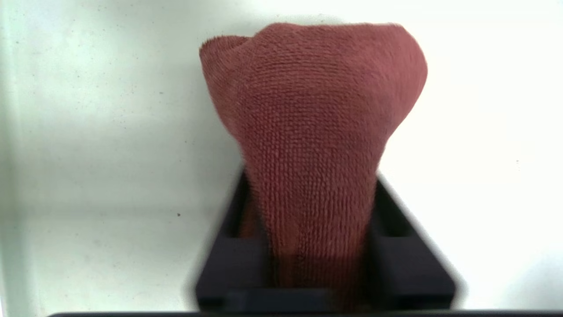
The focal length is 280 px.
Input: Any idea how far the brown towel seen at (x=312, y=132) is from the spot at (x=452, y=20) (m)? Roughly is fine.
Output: That's roughly 0.12m.
